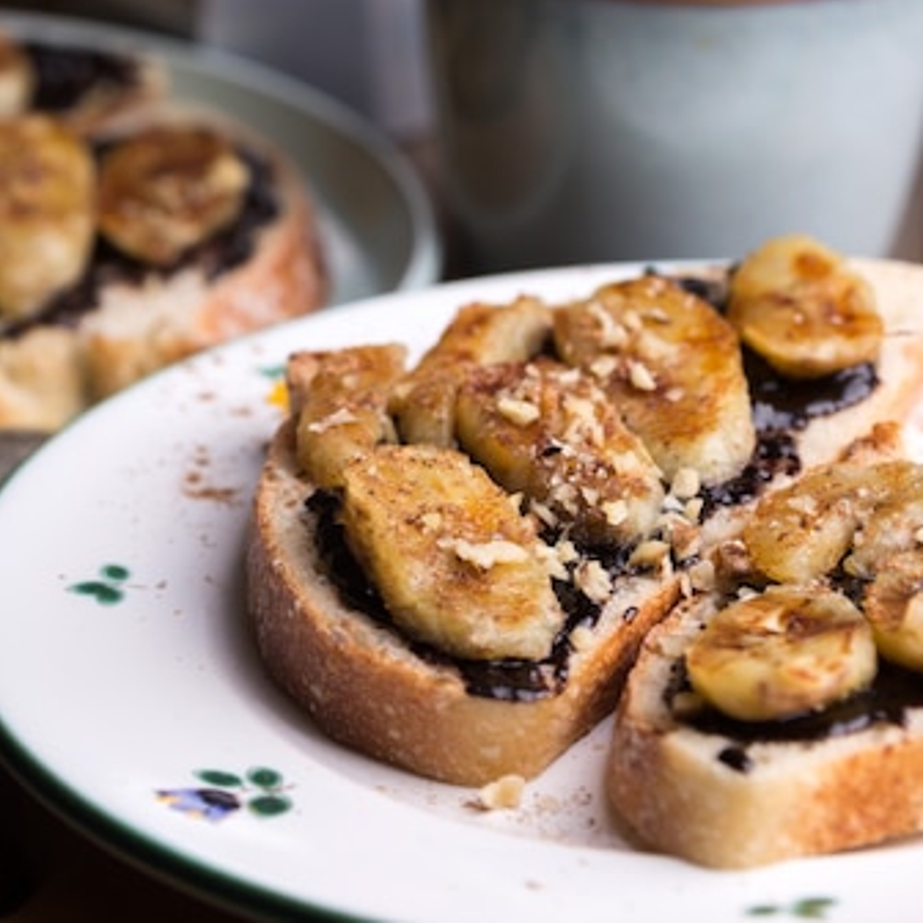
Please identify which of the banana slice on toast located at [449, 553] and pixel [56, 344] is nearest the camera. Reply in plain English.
Of the banana slice on toast located at [449, 553] and pixel [56, 344], the lower depth value goes to the banana slice on toast located at [449, 553].
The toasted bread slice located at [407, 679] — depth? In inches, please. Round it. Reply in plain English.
The toasted bread slice located at [407, 679] sits 22 in from the camera.
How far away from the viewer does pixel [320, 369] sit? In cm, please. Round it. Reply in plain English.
From where the picture was taken, pixel [320, 369] is about 63 cm away.
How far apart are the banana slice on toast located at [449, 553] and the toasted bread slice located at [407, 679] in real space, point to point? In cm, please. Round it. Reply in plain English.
A straight line from the banana slice on toast located at [449, 553] to the toasted bread slice located at [407, 679] would be 2 cm long.
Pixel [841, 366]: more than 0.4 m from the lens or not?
yep
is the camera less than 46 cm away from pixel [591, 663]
nope
